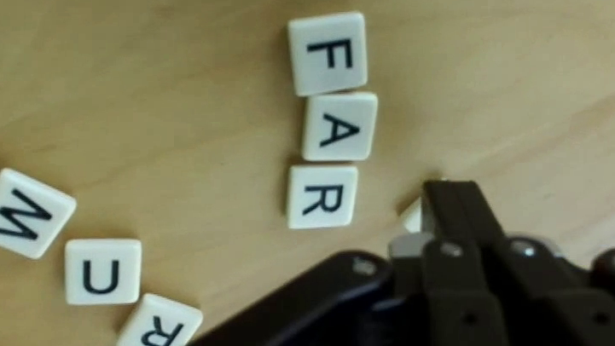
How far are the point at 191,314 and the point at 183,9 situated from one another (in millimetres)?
87

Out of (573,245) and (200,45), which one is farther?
(573,245)

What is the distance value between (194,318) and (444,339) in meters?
0.105

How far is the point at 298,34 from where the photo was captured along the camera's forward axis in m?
0.147

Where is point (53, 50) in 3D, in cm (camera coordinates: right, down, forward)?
(-5.6, -2.7, 14.1)

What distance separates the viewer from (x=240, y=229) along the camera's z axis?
0.576 feet

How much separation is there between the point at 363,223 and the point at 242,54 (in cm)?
6.4

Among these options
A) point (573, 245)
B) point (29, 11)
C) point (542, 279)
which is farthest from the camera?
point (573, 245)

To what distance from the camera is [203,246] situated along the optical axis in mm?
175

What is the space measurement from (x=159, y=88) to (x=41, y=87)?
0.026 meters

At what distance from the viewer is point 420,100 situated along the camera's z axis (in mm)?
168

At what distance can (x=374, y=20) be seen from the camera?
0.503 ft

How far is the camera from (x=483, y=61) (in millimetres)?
166

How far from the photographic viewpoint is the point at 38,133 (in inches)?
5.88

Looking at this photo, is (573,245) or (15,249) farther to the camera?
(573,245)

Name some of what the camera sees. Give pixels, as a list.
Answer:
- white tile (414, 216)

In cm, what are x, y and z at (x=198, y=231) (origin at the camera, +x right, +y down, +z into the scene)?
(-2.9, 1.6, 17.3)

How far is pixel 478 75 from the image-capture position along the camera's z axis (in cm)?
16.8
